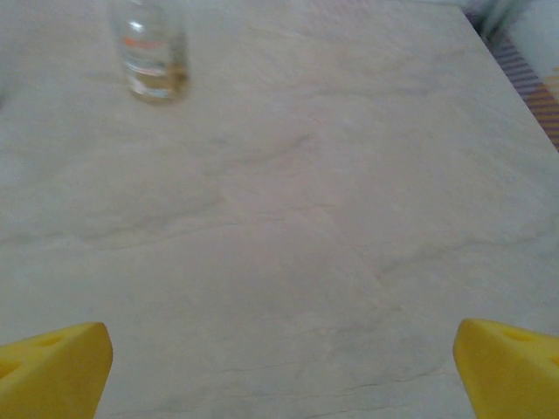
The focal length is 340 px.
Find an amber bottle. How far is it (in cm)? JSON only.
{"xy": [153, 52], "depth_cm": 24.2}
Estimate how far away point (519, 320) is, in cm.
22.1
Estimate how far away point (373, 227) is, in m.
0.244
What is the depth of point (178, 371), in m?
0.179
